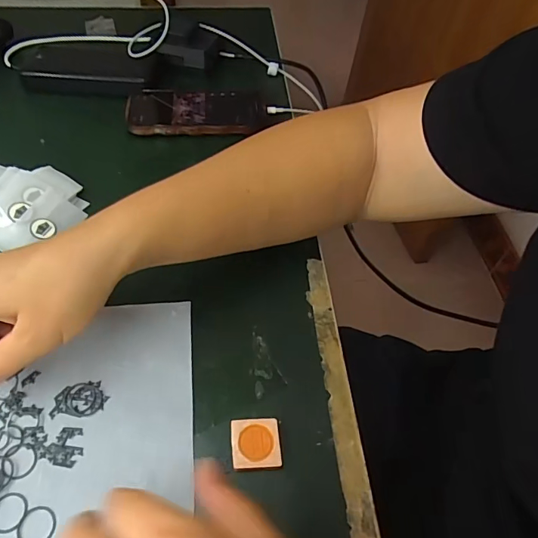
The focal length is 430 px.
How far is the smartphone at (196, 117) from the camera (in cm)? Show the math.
Edge pixels: (126, 113), (267, 114)
True size across the line of sight ≈ 15.7 cm
Size in the image = sqrt((267 - 126)^2 + (114 - 113)^2) = 141 px
Depth = focal length * true size / size in the image = 430 * 15.7 / 141 = 47.9 cm
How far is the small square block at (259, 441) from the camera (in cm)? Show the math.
Edge pixels: (256, 418), (256, 470)
True size across the line of sight ≈ 3.2 cm
Size in the image = 470 - 418 = 52 px
Depth = focal length * true size / size in the image = 430 * 3.2 / 52 = 26.5 cm
